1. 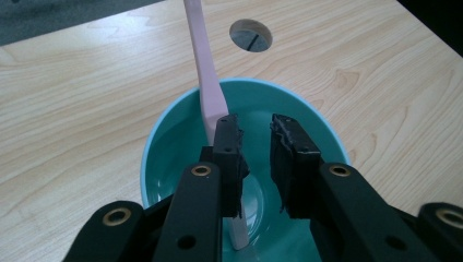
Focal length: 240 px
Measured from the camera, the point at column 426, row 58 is 31.4cm away.
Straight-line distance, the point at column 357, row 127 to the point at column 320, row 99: 4.7cm.
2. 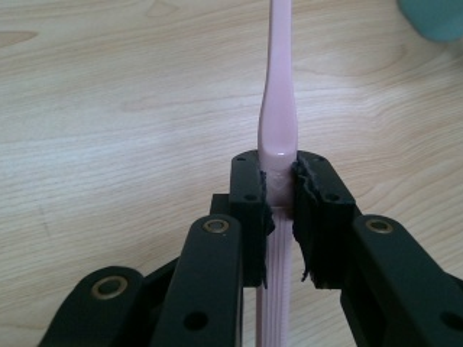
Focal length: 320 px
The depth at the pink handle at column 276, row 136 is 10.2cm.
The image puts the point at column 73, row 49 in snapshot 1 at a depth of 22.2cm.
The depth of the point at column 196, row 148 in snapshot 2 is 19.6cm.
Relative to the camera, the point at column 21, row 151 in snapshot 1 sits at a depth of 17.5cm.
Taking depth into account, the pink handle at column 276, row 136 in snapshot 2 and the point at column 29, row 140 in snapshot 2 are 14.7cm apart.
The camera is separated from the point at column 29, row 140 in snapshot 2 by 17.8cm.
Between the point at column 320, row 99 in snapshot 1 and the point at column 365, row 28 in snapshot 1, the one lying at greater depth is the point at column 365, row 28 in snapshot 1.
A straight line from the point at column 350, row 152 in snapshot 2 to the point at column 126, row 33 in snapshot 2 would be 16.6cm long.
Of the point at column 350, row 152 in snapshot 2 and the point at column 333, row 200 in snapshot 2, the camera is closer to the point at column 333, row 200 in snapshot 2.
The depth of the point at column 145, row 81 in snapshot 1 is 22.1cm.
